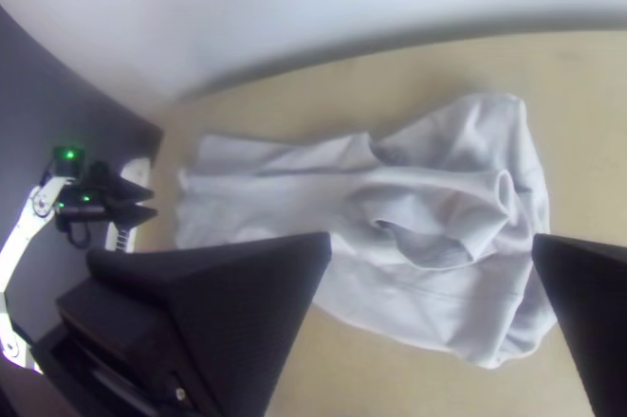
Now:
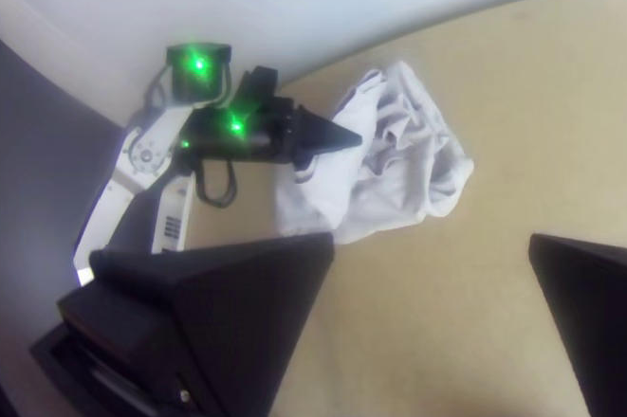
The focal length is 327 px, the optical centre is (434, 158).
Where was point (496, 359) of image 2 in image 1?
out of view
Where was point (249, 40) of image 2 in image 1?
[217, 17]
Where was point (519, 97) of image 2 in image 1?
[552, 184]
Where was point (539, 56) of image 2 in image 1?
[588, 125]
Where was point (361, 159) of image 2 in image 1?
hidden
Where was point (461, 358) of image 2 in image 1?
out of view
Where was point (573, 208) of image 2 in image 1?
hidden
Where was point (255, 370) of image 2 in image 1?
on the gripper
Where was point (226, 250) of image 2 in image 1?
on the gripper
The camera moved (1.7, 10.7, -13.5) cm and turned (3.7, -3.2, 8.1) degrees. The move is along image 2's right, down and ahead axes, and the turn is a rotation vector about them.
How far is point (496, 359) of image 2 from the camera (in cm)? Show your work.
Same point in image 1: out of view, so can't triangulate
Depth by eye ≈ 29.9 cm
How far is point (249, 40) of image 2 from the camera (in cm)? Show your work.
Same point in image 1: (217, 17)
Lens distortion: too large to triangulate
Depth by eye ≈ 68.6 cm
